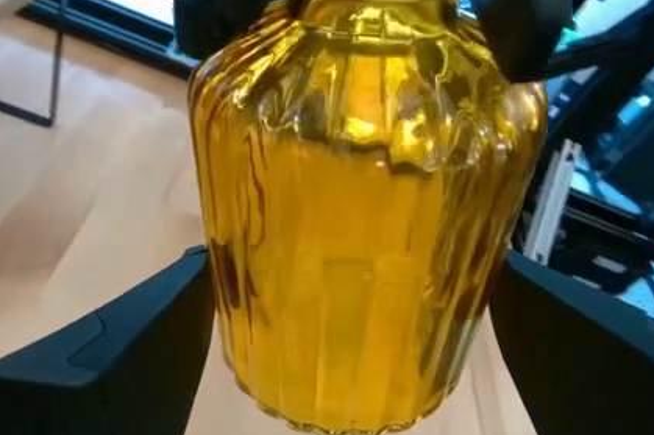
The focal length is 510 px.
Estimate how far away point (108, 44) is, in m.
0.548
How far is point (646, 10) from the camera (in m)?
0.488
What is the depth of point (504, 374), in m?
0.430
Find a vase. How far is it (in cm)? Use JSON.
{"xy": [344, 192], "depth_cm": 7.0}
